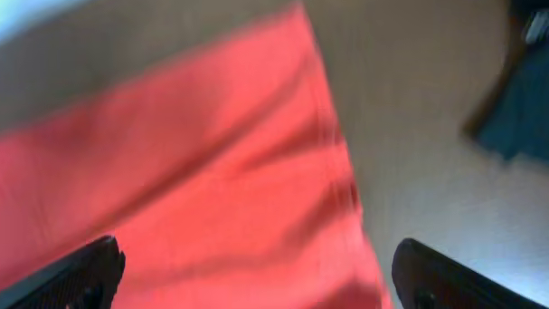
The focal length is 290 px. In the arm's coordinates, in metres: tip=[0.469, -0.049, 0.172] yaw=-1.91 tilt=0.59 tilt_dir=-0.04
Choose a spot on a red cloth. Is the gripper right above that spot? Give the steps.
Red cloth: pixel (192, 164)
Spot straight below the gripper: (296, 209)
Gap right in the picture: about -0.100 m
Gap up in the picture: about 0.041 m
Picture right, in the arm's axes = (cos(yaw), sin(yaw)) = (cos(-1.91), sin(-1.91)) = (-0.333, -0.943)
Picture up, in the arm's axes = (-sin(yaw), cos(yaw)) = (0.943, -0.333)
Move = gap right * picture right + gap up * picture up = -0.100 * (-0.333, -0.943) + 0.041 * (0.943, -0.333) = (0.072, 0.081) m
Goal = tip + move = (0.469, -0.049) + (0.072, 0.081) = (0.541, 0.032) m
Length of the move = sqrt(0.072^2 + 0.081^2) = 0.108 m
Lined up (within 0.02 m)? 0.108 >= 0.02, so no
